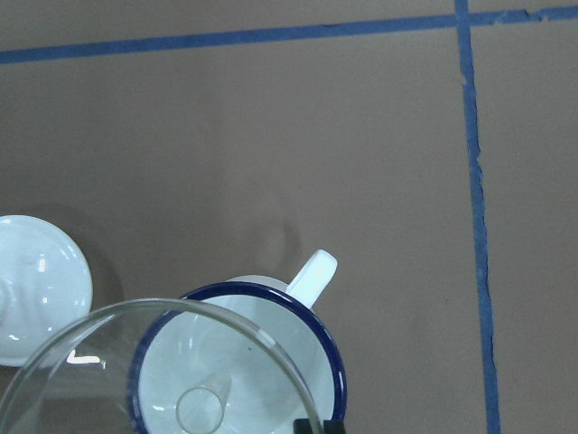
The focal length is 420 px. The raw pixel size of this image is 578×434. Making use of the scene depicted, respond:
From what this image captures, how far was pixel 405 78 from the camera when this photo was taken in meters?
0.31

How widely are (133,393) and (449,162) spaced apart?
25.1cm

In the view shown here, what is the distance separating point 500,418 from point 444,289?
100mm

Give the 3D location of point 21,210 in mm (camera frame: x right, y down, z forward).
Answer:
(-201, -7, 314)

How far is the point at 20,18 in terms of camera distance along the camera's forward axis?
1.030 feet

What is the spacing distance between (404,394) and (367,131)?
0.629 feet

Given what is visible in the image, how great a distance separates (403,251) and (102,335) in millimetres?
203

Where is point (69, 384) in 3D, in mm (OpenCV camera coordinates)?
(-107, 80, 204)

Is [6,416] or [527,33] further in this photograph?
[527,33]

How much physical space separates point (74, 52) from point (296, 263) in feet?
0.75

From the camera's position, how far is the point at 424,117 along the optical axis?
306mm

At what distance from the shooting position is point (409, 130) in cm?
30.6

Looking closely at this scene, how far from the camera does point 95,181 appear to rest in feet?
1.02

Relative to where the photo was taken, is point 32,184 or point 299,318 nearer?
point 299,318

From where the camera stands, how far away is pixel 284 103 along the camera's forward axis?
12.15 inches

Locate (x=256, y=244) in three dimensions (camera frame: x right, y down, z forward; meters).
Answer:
(-0.024, 0.018, 0.307)

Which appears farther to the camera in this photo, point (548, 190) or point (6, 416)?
point (548, 190)

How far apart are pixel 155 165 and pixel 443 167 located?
0.21 m

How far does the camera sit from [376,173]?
0.31 metres

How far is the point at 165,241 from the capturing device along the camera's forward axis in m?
0.31

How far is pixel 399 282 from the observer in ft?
1.00
